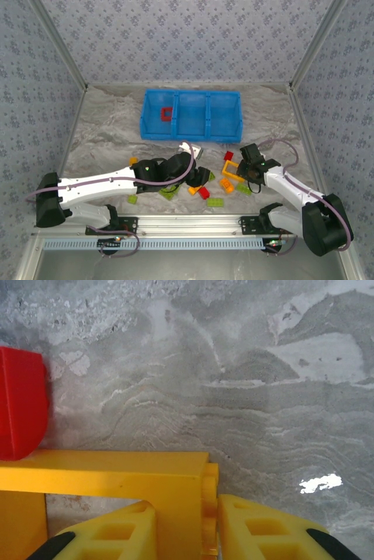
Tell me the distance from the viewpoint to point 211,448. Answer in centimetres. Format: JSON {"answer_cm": 10.3}
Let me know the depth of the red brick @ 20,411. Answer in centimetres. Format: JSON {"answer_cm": 9.8}
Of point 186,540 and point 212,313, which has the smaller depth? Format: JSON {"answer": "point 186,540"}
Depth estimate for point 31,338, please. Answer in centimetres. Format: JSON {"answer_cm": 11.5}
